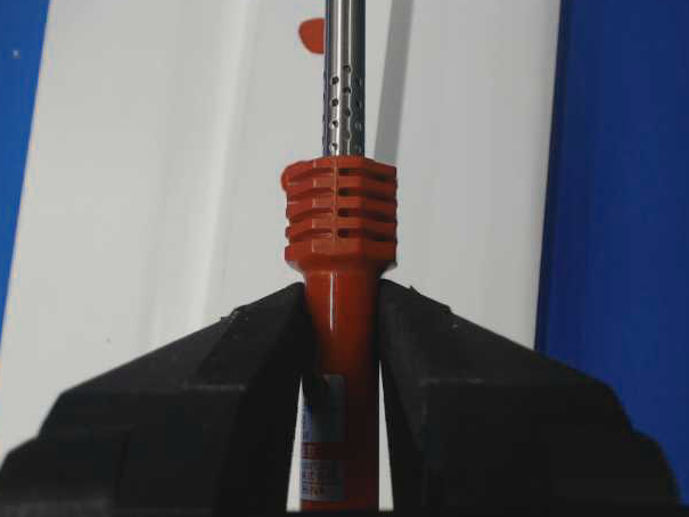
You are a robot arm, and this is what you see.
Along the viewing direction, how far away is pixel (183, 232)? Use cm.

30.9 centimeters.

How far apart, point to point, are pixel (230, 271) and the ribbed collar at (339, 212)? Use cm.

15.5 centimeters.

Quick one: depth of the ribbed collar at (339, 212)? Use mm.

152 millimeters.

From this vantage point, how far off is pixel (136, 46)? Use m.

0.315 meters.

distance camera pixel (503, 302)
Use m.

0.331 meters.

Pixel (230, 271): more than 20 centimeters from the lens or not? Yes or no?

Yes.

